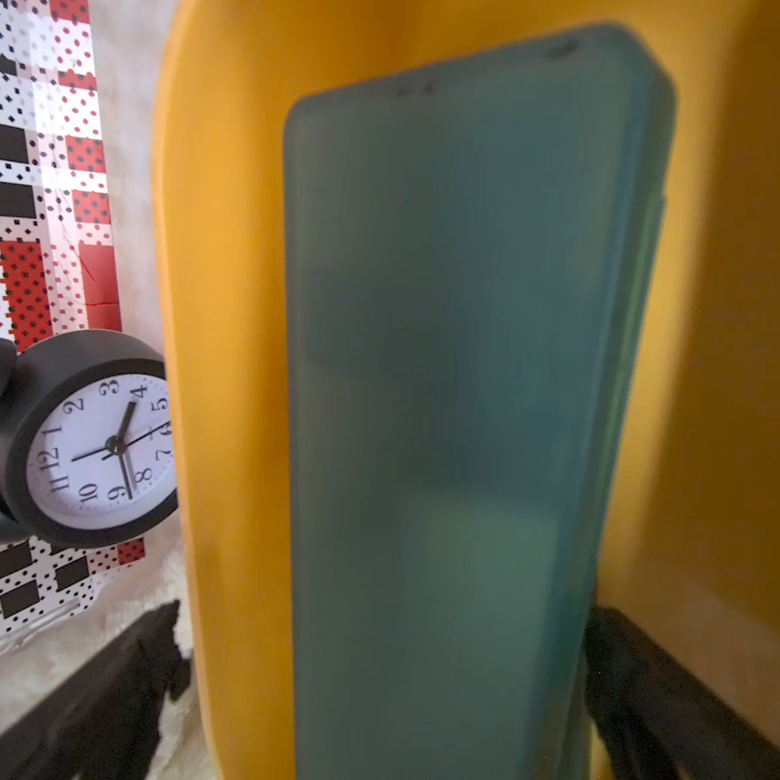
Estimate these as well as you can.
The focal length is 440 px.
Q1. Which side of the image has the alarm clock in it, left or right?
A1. left

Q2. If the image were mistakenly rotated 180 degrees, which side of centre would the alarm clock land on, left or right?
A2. right

